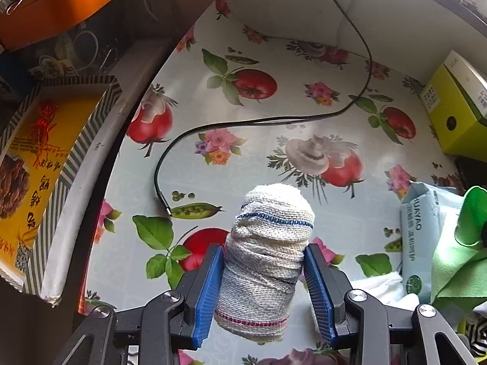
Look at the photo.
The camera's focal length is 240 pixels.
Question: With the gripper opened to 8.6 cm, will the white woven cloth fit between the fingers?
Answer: yes

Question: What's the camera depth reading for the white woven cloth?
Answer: 10.6 cm

